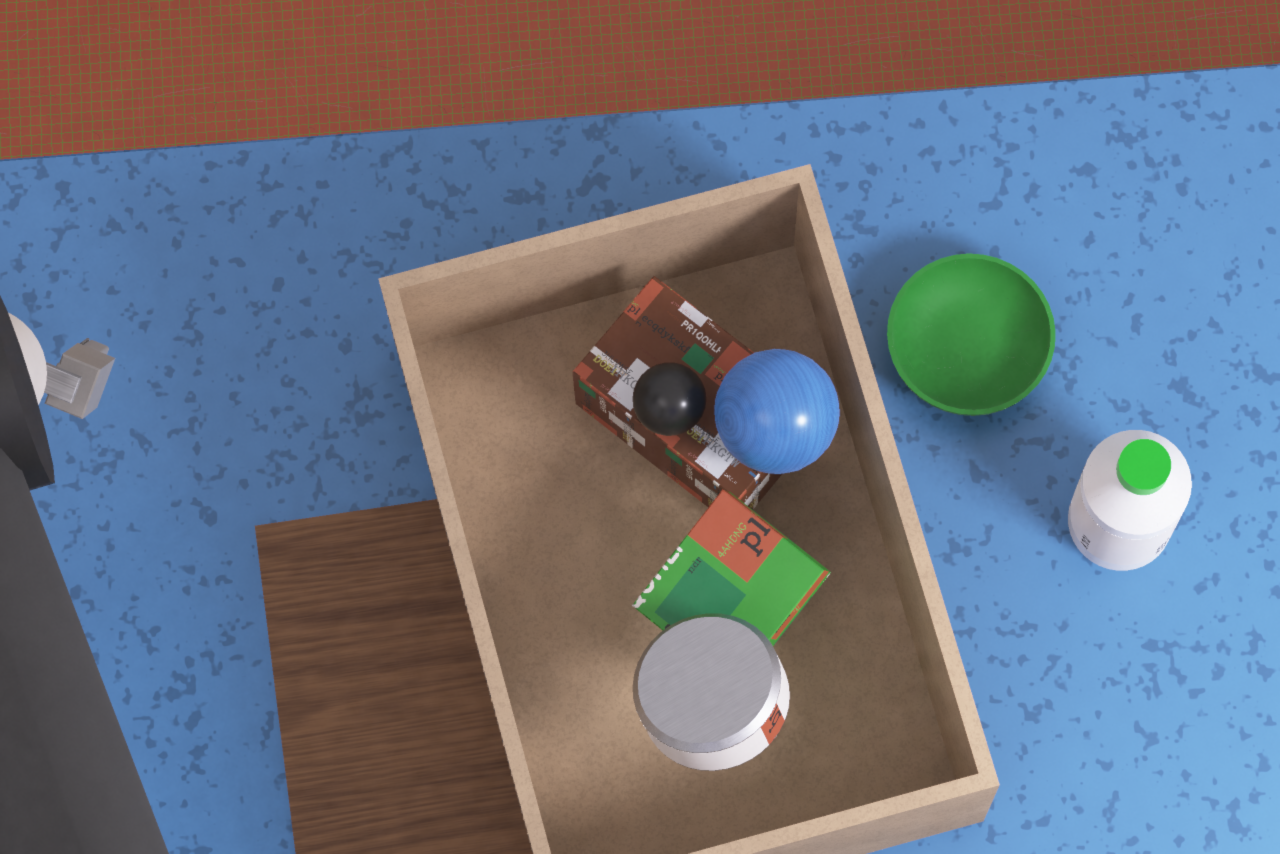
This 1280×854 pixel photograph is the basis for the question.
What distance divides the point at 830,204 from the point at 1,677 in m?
0.76

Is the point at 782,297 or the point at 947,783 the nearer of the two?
the point at 947,783

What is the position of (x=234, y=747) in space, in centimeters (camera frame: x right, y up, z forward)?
(-24.0, -19.0, 224.6)

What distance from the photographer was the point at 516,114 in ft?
10.36

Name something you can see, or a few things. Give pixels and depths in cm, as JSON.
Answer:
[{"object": "ball", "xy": [776, 411], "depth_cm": 214.6}]

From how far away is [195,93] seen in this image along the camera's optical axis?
10.388ft

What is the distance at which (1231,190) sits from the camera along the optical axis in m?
2.33

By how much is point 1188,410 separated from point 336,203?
536mm

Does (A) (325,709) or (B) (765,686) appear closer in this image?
(B) (765,686)

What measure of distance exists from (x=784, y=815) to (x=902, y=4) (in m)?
1.12

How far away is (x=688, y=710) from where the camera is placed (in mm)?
2117

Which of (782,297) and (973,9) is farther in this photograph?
(973,9)

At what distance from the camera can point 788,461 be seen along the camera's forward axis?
2161 millimetres

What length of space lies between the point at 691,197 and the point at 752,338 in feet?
0.43

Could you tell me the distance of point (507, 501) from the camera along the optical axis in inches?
89.74

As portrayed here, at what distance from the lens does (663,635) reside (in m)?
2.14

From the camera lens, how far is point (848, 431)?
2289 millimetres

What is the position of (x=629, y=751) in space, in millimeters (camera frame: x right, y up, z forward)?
(-6, -191, 2238)
